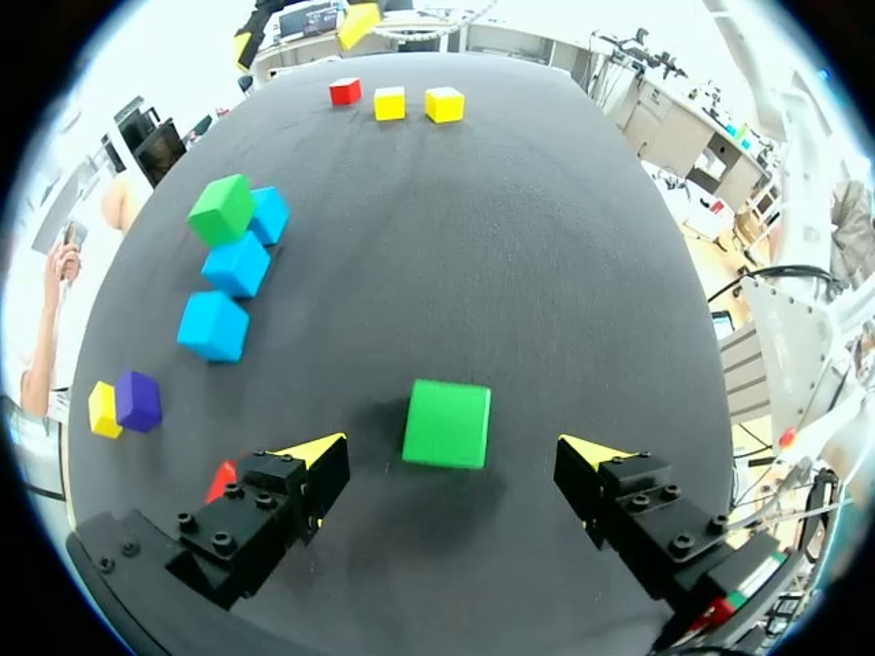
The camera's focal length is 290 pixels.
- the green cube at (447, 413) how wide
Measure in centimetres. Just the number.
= 2.9
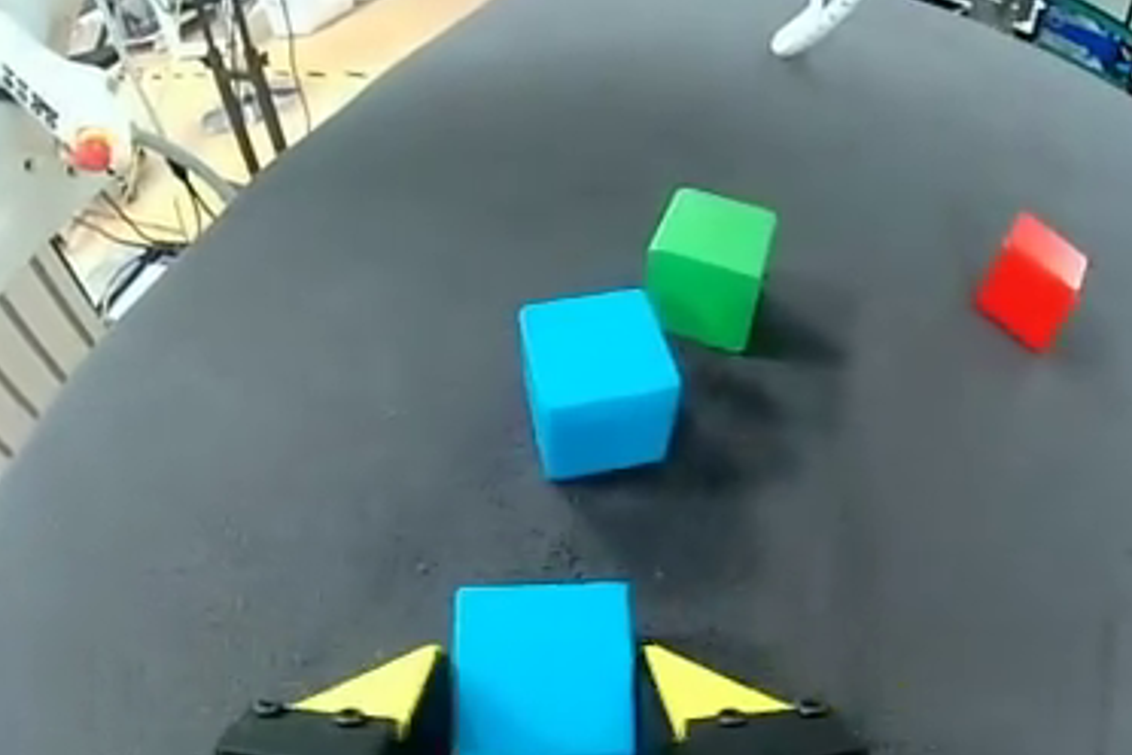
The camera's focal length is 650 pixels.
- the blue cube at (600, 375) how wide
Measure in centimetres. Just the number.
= 3.2
